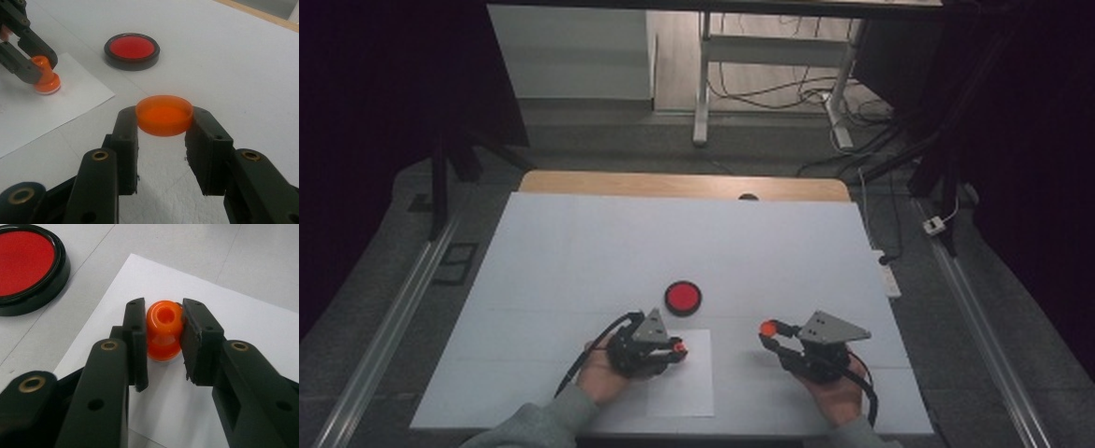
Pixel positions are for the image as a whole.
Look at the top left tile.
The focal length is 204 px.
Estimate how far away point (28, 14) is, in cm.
32.8
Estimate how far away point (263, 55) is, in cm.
27.7
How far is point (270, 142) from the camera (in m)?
0.178
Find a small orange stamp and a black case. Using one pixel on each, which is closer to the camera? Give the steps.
Small orange stamp: at (46, 73), depth ~ 19.1 cm
Black case: at (132, 50), depth ~ 24.6 cm
Depths: 19.1 < 24.6
Closer to the camera: small orange stamp
